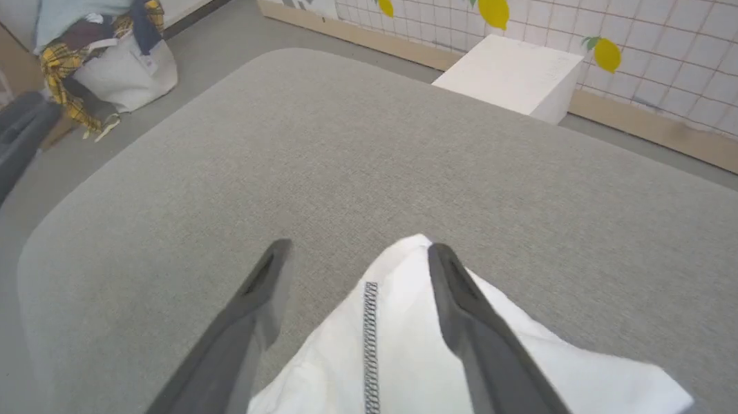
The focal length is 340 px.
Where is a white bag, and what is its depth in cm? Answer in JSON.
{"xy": [128, 77], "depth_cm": 126.1}
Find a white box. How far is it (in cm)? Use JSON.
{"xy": [515, 74], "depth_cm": 69.2}
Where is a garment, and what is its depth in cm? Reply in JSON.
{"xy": [63, 58], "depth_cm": 106.5}
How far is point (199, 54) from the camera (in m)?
1.510
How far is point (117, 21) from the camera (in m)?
1.144
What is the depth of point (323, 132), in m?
0.362
